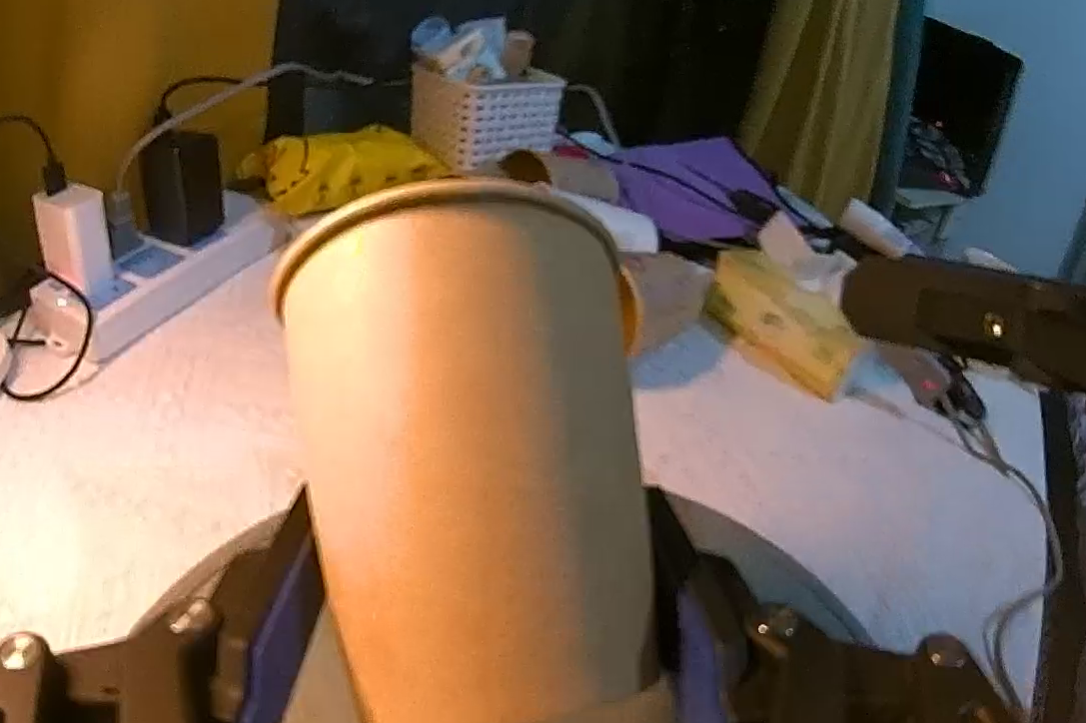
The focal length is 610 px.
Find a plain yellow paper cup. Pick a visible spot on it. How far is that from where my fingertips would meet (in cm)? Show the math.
Where the fingertips would meet: at (476, 508), depth: about 13.1 cm
Plain yellow paper cup: at (457, 321), depth: about 8.7 cm
Ahead = object depth - fingertip depth = 8.7 - 13.1 = -4.4 cm
Right of the fingertips: about -0.3 cm
Down from the fingertips: about -3.9 cm
Distance = sqrt(ahead^2 + right^2 + down^2) = sqrt((-4.4)^2 + (-0.3)^2 + (-3.9)^2) = 5.9 cm
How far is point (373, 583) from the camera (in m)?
0.081
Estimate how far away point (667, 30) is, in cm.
97.5
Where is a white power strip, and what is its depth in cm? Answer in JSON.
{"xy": [157, 281], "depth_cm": 32.9}
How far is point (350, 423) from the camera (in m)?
0.087
